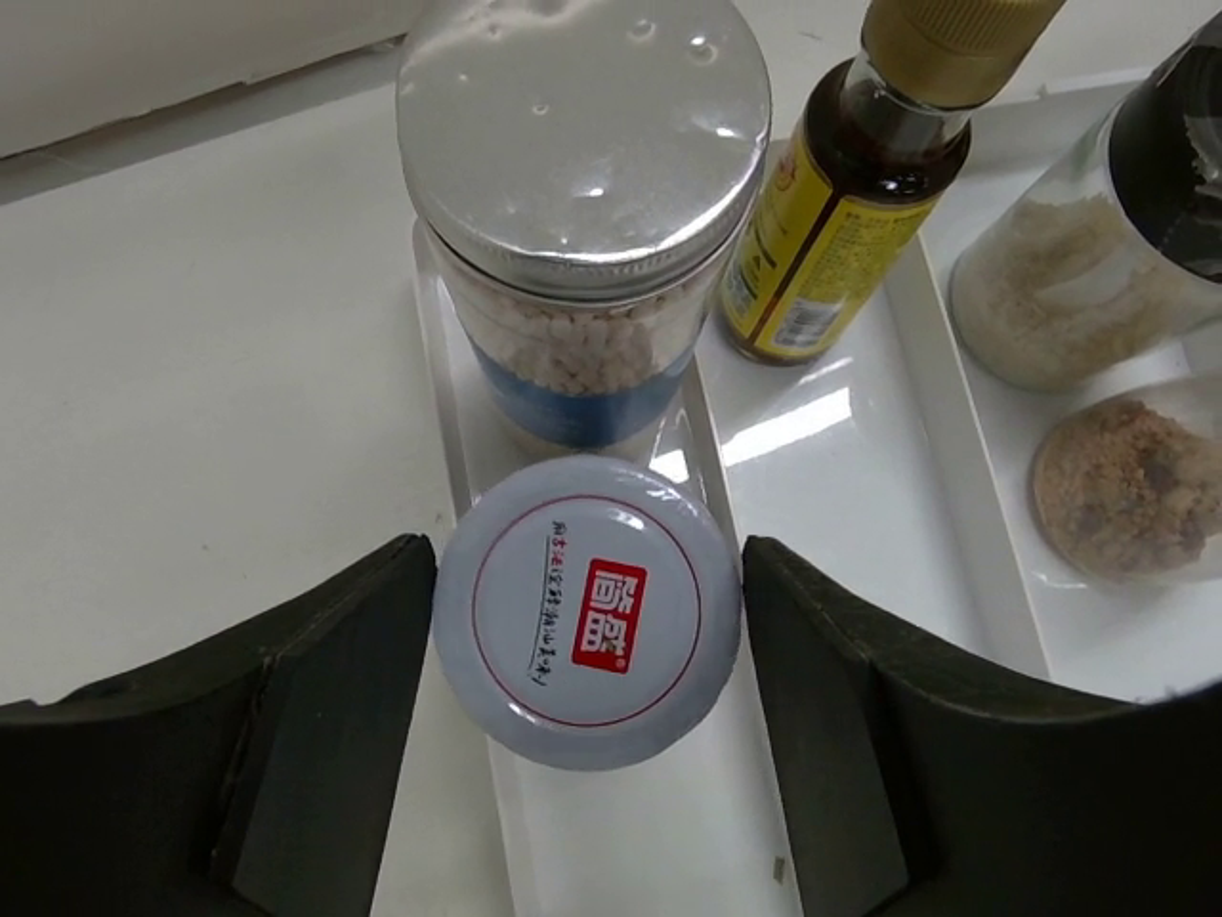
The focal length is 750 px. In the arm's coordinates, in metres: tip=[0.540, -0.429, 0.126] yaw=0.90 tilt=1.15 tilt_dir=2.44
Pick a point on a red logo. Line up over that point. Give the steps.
Red logo: pixel (613, 597)
Going straight down, the gripper lands at: (586, 550)
Error right in the picture ≈ 0.004 m
Error up in the picture ≈ -0.010 m
Picture right, in the arm's axes = (cos(yaw), sin(yaw)) = (cos(0.90), sin(0.90)) = (0.622, 0.783)
Picture up, in the arm's axes = (-sin(yaw), cos(yaw)) = (-0.783, 0.622)
Move = error right × picture right + error up × picture up = 0.004 × (0.622, 0.783) + (-0.010) × (-0.783, 0.622) = (0.010, -0.003) m
Goal = tip + move = (0.540, -0.429) + (0.010, -0.003) = (0.550, -0.432) m
Distance to move = √(0.010² + (-0.003)²) = 0.010 m
Lined up before the move (within 0.02 m)? 0.010 < 0.02, so yes
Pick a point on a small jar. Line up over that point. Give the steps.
Small jar: pixel (583, 142)
Going straight down, the gripper lands at: (586, 550)
Error right in the picture ≈ -0.001 m
Error up in the picture ≈ 0.050 m
Picture right, in the arm's axes = (cos(yaw), sin(yaw)) = (cos(0.90), sin(0.90)) = (0.622, 0.783)
Picture up, in the arm's axes = (-sin(yaw), cos(yaw)) = (-0.783, 0.622)
Move = error right × picture right + error up × picture up = -0.001 × (0.622, 0.783) + 0.050 × (-0.783, 0.622) = (-0.040, 0.030) m
Goal = tip + move = (0.540, -0.429) + (-0.040, 0.030) = (0.500, -0.399) m
Distance to move = √((-0.040)² + 0.030²) = 0.050 m
Lined up before the move (within 0.02 m)? 0.050 ≥ 0.02, so no
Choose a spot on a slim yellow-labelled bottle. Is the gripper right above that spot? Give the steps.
Slim yellow-labelled bottle: pixel (881, 142)
Going straight down, the gripper lands at: (586, 550)
Error right in the picture ≈ 0.060 m
Error up in the picture ≈ 0.082 m
Picture right, in the arm's axes = (cos(yaw), sin(yaw)) = (cos(0.90), sin(0.90)) = (0.622, 0.783)
Picture up, in the arm's axes = (-sin(yaw), cos(yaw)) = (-0.783, 0.622)
Move = error right × picture right + error up × picture up = 0.060 × (0.622, 0.783) + 0.082 × (-0.783, 0.622) = (-0.027, 0.098) m
Goal = tip + move = (0.540, -0.429) + (-0.027, 0.098) = (0.513, -0.331) m
Distance to move = √((-0.027)² + 0.098²) = 0.102 m
Lined up (within 0.02 m)? 0.102 ≥ 0.02, so no
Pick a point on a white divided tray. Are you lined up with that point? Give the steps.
White divided tray: pixel (1117, 640)
Going straight down, the gripper lands at: (586, 550)
Error right in the picture ≈ 0.179 m
Error up in the picture ≈ -0.016 m
Picture right, in the arm's axes = (cos(yaw), sin(yaw)) = (cos(0.90), sin(0.90)) = (0.622, 0.783)
Picture up, in the arm's axes = (-sin(yaw), cos(yaw)) = (-0.783, 0.622)
Move = error right × picture right + error up × picture up = 0.179 × (0.622, 0.783) + (-0.016) × (-0.783, 0.622) = (0.124, 0.130) m
Goal = tip + move = (0.540, -0.429) + (0.124, 0.130) = (0.664, -0.299) m
Distance to move = √(0.124² + 0.130²) = 0.180 m
Lined up (within 0.02 m)? 0.180 ≥ 0.02, so no
